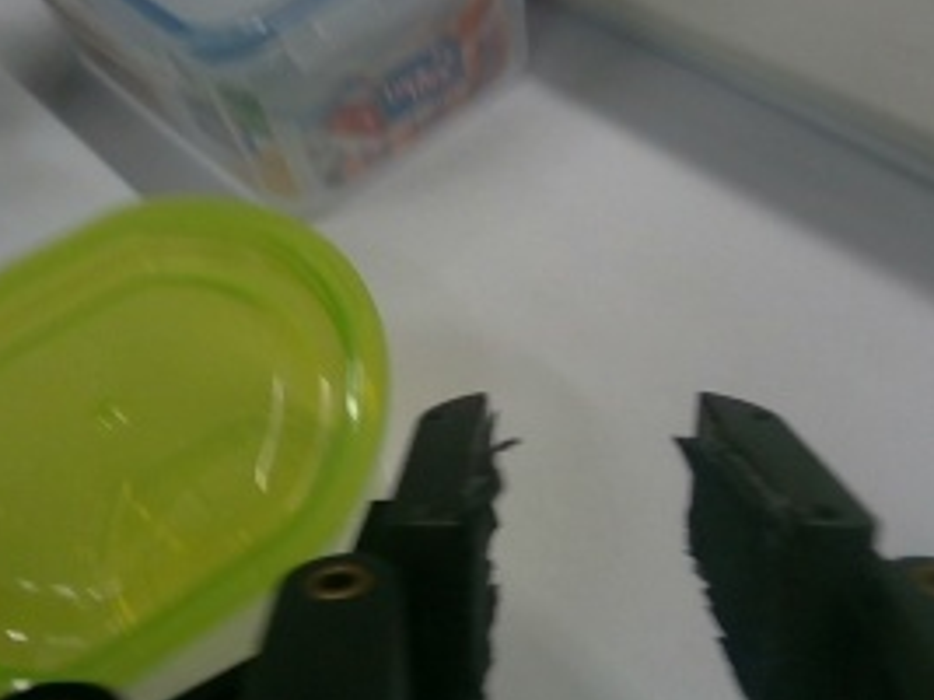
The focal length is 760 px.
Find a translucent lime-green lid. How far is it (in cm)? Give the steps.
Location: (99, 456)
Edges: (0, 274), (181, 642)
Span in pixels = √((181 − 0)² + (642 − 274)²) = 410 px
Actual span ≈ 9.0 cm
Depth = focal length × actual span ÷ span in pixels = 760 × 9.0 ÷ 410 = 16.7 cm
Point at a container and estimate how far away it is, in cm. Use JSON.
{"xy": [302, 82], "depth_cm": 20.5}
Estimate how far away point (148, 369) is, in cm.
16.9
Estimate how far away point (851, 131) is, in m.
0.236
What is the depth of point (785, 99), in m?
0.247
